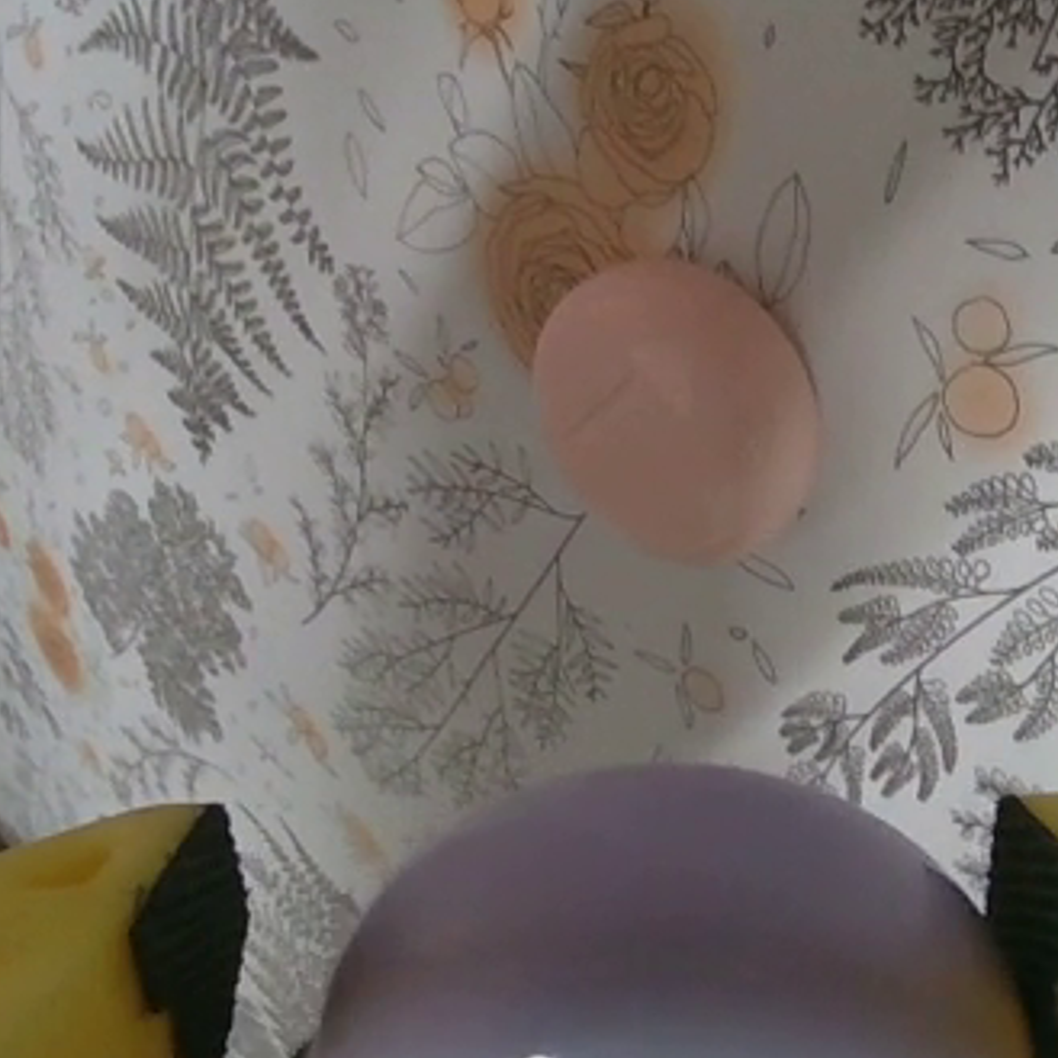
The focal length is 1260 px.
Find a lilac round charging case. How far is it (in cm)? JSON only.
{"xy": [673, 1008], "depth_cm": 7.4}
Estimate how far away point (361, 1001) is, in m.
0.080
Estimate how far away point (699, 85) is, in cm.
18.5
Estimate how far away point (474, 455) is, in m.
0.257
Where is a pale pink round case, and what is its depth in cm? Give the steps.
Position in the image: (680, 410)
Opposite edges: (565, 296), (792, 524)
Span in pixels = √((792 - 565)² + (524 - 296)²) = 322 px
Actual span ≈ 4.9 cm
Distance from the camera = focal length · actual span / span in pixels = 1260 · 4.9 / 322 = 19.2 cm
